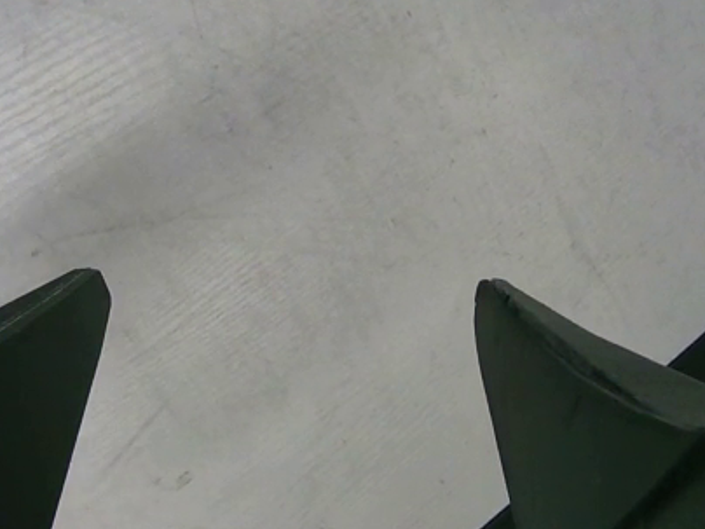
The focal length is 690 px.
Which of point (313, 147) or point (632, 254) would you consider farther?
point (632, 254)

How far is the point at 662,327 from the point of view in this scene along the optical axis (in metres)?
0.438

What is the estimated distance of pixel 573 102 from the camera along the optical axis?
38.6 centimetres

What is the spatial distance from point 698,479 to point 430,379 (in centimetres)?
31.6

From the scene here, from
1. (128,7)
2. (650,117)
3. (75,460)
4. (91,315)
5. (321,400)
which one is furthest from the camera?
(650,117)

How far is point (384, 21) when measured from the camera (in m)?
0.336

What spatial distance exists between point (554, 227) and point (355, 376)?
0.141 metres

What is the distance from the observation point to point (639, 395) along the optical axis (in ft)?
0.286

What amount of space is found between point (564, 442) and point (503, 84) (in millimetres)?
298

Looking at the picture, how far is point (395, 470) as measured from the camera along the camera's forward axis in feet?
1.251

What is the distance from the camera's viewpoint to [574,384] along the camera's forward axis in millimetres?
96

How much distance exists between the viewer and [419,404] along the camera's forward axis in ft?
1.247

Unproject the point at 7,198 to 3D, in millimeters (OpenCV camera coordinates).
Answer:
(-149, -28, 285)

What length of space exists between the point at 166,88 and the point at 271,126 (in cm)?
5.2

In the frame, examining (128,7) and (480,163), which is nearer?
(128,7)

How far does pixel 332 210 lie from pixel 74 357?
0.722ft

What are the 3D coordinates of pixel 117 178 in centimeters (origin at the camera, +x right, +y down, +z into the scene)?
(-10.6, -3.8, 30.1)

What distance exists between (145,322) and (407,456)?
16.1 centimetres

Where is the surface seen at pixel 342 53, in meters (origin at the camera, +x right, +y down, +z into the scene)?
(-0.005, -0.104, 0.331)

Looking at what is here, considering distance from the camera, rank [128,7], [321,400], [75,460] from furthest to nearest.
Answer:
1. [321,400]
2. [75,460]
3. [128,7]

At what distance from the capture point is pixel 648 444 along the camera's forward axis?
0.076 m

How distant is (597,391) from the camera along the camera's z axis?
3.50 inches

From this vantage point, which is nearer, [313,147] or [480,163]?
[313,147]
